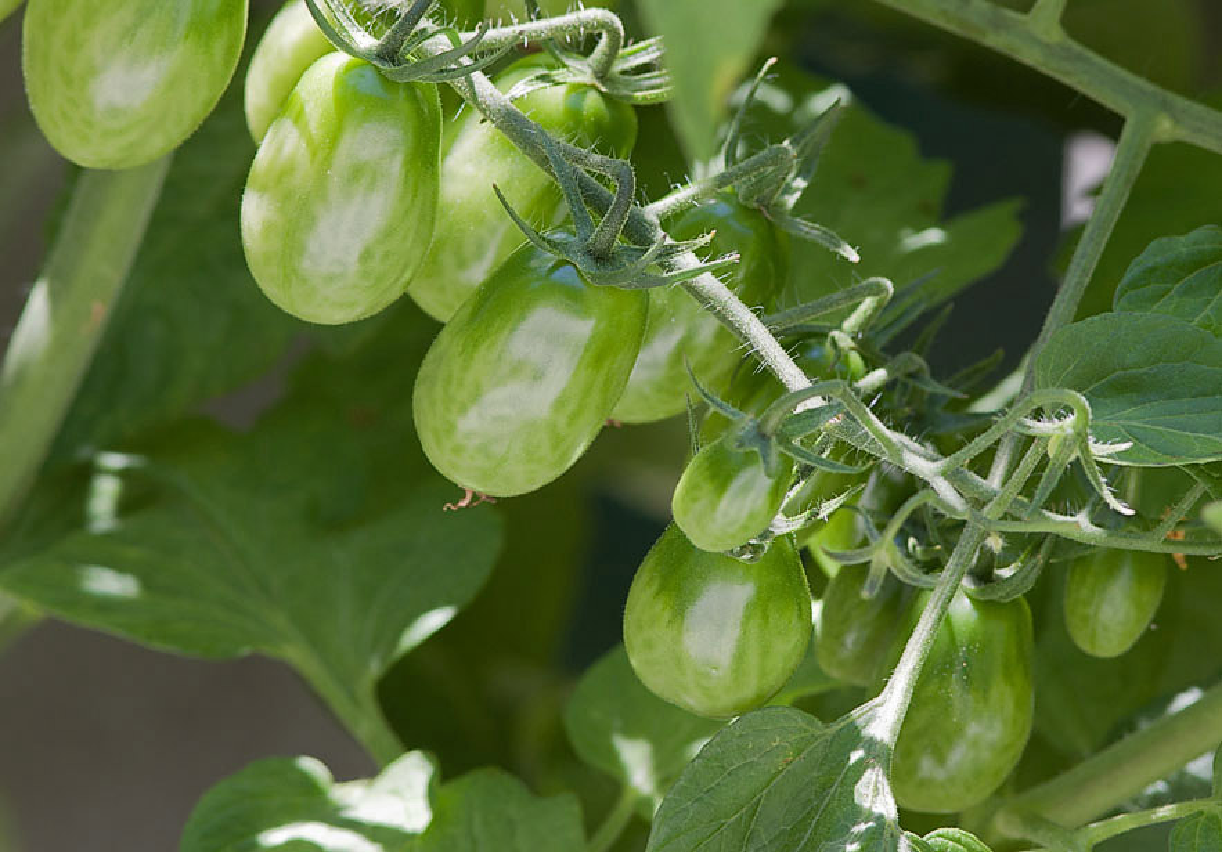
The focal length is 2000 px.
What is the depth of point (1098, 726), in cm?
44.9
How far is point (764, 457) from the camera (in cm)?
29.2
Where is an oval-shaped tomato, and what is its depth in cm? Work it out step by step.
Location: (342, 191)
Edge pixels: (312, 321), (375, 69)
Size in the image = √((375 - 312)² + (321 - 69)²) = 260 px
Actual size ≈ 4.0 cm
Distance from the camera = focal length · actual size / size in the image = 2000 · 4.0 / 260 = 30.8 cm
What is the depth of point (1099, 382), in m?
0.323
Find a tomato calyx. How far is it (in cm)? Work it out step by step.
Location: (606, 234)
Edge pixels: (493, 187), (684, 281)
Size in the image = √((684 - 493)² + (281 - 187)²) = 213 px
Actual size ≈ 3.2 cm
Distance from the camera = focal length · actual size / size in the image = 2000 · 3.2 / 213 = 30.0 cm
